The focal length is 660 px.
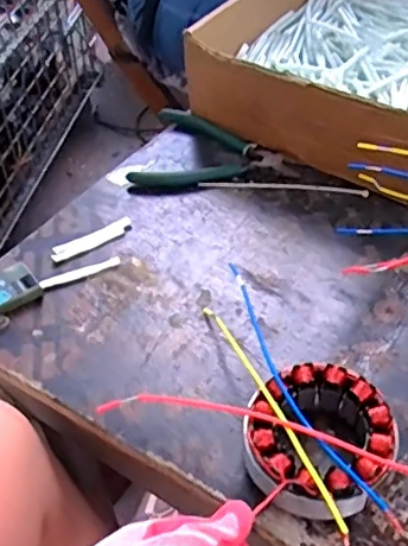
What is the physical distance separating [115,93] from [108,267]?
4.105ft

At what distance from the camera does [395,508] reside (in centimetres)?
37.8

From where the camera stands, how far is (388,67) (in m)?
0.64

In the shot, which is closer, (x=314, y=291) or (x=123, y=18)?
(x=314, y=291)

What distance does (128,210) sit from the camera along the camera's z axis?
1.856 feet

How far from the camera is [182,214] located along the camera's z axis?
0.56 m

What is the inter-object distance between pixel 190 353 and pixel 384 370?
0.13m

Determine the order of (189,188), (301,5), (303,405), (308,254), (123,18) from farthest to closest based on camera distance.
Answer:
(123,18)
(301,5)
(189,188)
(308,254)
(303,405)

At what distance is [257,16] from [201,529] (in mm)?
513

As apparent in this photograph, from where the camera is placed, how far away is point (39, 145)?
52.12 inches

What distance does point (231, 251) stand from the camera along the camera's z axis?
52.7 centimetres

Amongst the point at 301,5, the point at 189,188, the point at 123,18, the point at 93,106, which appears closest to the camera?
the point at 189,188

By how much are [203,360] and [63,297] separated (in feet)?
0.40

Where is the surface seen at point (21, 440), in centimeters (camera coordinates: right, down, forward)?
(-10.7, 9.9, 40.2)

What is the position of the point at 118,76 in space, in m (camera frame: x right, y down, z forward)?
(-0.212, -0.487, 1.651)

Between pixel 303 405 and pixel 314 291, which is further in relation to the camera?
pixel 314 291

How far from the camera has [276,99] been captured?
22.41 inches

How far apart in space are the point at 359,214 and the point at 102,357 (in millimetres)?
245

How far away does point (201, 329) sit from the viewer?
0.47 m

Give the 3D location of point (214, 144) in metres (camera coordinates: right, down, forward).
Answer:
(0.010, -0.122, 0.626)

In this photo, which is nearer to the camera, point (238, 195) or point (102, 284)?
point (102, 284)

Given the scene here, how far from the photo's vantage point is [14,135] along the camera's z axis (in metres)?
1.23

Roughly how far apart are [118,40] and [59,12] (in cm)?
25.0
